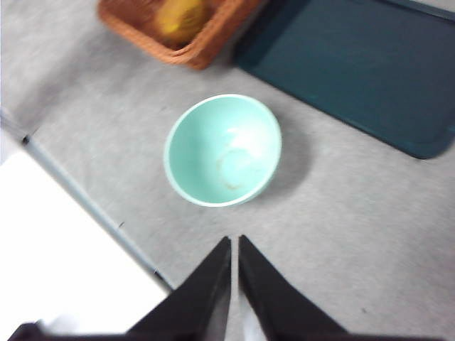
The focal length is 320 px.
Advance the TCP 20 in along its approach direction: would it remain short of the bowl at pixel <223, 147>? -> no
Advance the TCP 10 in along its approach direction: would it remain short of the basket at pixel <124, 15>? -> yes
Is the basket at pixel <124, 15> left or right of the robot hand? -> left
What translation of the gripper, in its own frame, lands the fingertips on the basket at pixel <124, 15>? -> left: 6.1 in, up: 4.3 in, forward: 15.7 in
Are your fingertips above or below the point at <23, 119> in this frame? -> below
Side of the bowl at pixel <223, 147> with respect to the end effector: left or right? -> left
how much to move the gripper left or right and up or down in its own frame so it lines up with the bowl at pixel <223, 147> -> left: 0.5 in, down: 1.5 in
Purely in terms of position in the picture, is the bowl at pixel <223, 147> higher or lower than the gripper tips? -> higher
